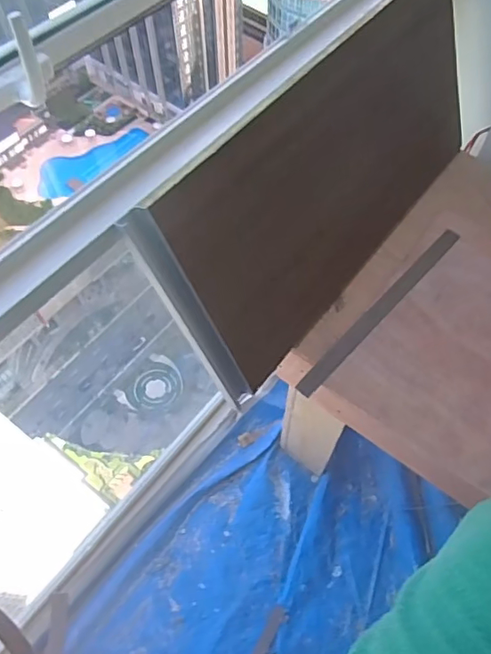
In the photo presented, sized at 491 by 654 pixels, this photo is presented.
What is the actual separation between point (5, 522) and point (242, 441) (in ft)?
2.336

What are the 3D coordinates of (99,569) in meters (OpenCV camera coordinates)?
(-0.351, 0.584, 1.254)

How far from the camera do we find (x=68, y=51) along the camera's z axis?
667mm

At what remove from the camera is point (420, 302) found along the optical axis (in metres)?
0.902

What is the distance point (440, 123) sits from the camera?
1.011 metres

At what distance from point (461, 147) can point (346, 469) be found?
83.4 centimetres

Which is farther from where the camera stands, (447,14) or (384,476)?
(384,476)

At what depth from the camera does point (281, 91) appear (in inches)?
27.12

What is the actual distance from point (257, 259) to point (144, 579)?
2.962ft

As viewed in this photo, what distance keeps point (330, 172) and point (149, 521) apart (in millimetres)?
960

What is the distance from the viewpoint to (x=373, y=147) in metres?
0.882

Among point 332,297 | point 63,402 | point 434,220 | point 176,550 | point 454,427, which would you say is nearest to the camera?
point 454,427

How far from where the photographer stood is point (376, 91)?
850mm

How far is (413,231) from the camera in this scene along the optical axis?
980mm

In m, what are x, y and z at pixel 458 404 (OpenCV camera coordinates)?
(0.334, 0.122, 0.793)

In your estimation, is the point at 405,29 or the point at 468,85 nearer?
the point at 405,29

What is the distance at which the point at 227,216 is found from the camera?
0.690 metres

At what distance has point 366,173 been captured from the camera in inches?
34.93

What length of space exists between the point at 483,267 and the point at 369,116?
0.339m

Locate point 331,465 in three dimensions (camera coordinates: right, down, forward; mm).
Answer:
(230, 370, 1366)

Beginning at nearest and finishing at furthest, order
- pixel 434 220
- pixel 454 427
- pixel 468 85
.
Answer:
pixel 454 427 → pixel 434 220 → pixel 468 85

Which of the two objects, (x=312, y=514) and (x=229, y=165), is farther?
(x=312, y=514)

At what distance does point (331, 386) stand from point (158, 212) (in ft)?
1.257
